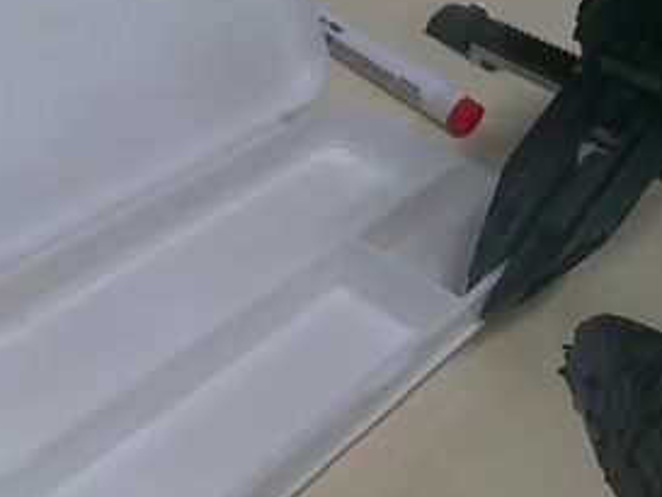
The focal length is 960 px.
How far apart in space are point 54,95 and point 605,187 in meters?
0.15

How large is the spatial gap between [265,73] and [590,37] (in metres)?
0.10

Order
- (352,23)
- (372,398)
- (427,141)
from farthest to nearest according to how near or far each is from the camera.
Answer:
(352,23) → (427,141) → (372,398)

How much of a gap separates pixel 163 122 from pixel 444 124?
13.9 cm

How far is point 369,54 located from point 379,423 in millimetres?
191

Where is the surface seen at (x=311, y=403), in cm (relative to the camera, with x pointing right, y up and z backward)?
(-0.5, -4.0, -24.6)

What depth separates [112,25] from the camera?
0.26m

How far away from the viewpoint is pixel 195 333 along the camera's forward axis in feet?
0.83

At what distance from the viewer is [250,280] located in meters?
0.27

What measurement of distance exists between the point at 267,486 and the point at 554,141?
4.90 inches

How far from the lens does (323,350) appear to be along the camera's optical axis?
26.2cm

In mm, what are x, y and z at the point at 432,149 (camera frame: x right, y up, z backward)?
(35, 36, -357)

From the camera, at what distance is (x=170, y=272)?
0.26 m

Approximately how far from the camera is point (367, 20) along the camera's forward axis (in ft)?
1.43

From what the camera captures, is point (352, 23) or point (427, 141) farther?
point (352, 23)

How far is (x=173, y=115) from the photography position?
0.910 feet

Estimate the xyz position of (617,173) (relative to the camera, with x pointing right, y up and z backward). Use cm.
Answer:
(7.5, 2.0, -27.0)

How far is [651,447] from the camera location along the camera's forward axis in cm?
9.1

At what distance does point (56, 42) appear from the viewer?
0.800ft

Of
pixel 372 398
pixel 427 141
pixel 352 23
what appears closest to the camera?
pixel 372 398

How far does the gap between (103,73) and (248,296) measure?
74 millimetres

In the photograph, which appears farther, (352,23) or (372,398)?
(352,23)
